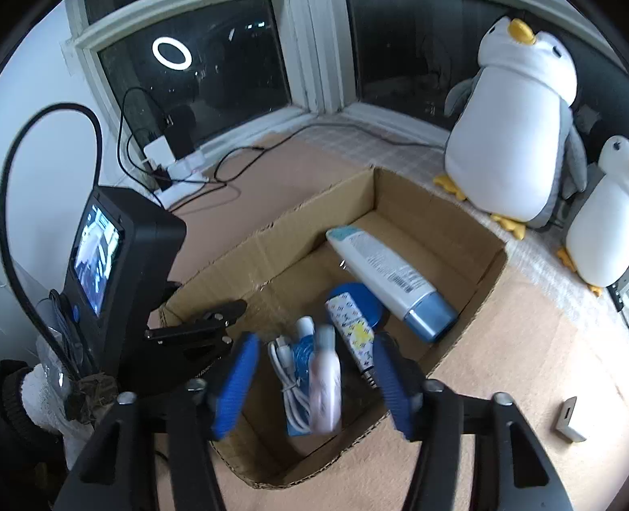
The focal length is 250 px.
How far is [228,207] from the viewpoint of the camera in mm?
346

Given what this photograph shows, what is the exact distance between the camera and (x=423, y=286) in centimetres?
18.6

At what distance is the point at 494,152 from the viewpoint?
217mm

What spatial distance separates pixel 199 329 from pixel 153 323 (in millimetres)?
138

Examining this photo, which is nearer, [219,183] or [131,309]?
[131,309]

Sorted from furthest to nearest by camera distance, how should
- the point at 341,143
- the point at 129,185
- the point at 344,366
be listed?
1. the point at 341,143
2. the point at 129,185
3. the point at 344,366

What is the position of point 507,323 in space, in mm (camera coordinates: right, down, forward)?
(194, 64, 187)

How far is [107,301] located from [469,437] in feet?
0.844

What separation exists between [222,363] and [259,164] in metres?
0.386

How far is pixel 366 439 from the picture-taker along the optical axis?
0.497 feet

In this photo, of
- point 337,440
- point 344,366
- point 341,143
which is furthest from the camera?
point 341,143

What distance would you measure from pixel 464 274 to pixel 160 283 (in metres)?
0.253

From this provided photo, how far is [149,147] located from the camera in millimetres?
328

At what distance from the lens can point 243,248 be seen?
210 mm

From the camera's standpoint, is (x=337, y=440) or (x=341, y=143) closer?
(x=337, y=440)

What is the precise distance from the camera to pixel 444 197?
30.9 centimetres

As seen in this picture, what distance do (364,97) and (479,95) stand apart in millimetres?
354

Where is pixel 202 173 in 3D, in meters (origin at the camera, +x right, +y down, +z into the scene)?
(-0.216, -0.162, 0.429)

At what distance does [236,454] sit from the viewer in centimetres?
11.8

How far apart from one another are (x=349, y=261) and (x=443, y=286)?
9.7 cm

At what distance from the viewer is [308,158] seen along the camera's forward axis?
1.312 feet

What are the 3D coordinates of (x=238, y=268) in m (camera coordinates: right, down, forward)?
(-0.069, 0.011, 0.218)

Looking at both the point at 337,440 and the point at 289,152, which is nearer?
the point at 337,440
